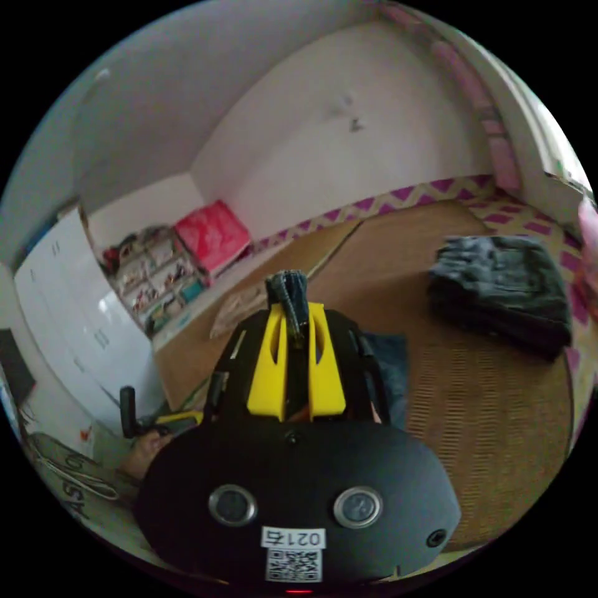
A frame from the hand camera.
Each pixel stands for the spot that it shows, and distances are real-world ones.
The spot at x=233, y=232 and the spot at x=189, y=189 are 5 ft apart.
The camera sees the spot at x=154, y=336 at a depth of 6 ft.
Taking depth into account, the spot at x=169, y=358 and the spot at x=459, y=317 are 5 ft apart.
Between the spot at x=159, y=257 and the spot at x=371, y=300, the lens is nearest to the spot at x=371, y=300.
Looking at the spot at x=233, y=232 and the spot at x=459, y=317, what sits nearer the lens is the spot at x=459, y=317.
In the comparison between the spot at x=169, y=358 and the spot at x=189, y=189, the closer to the camera is the spot at x=169, y=358.
